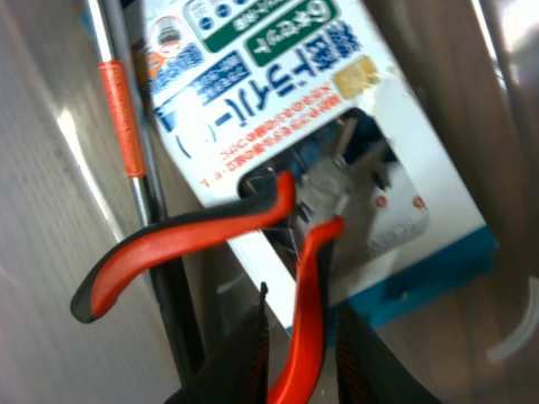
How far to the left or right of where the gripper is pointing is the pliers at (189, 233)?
3.3 cm left

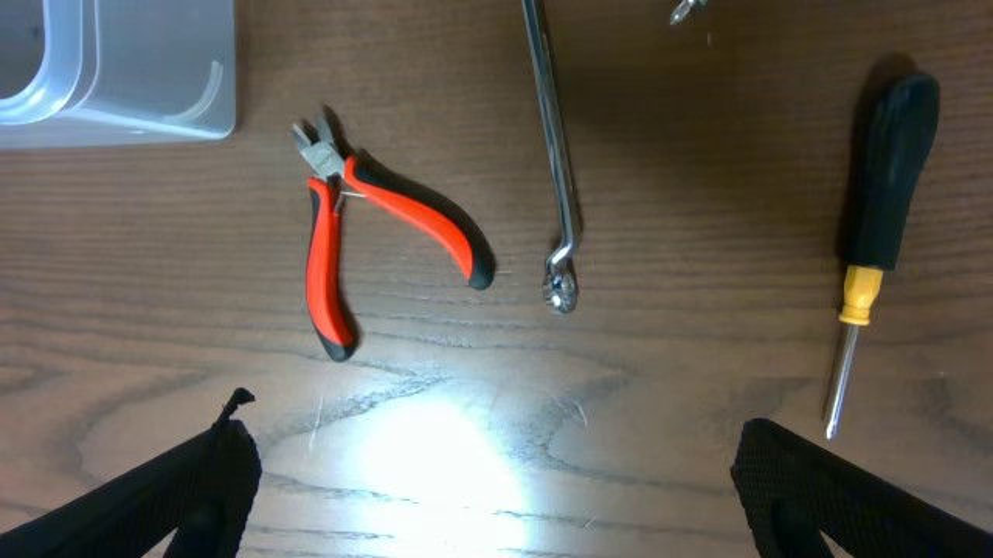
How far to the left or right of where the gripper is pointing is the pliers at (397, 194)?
4.1 cm left

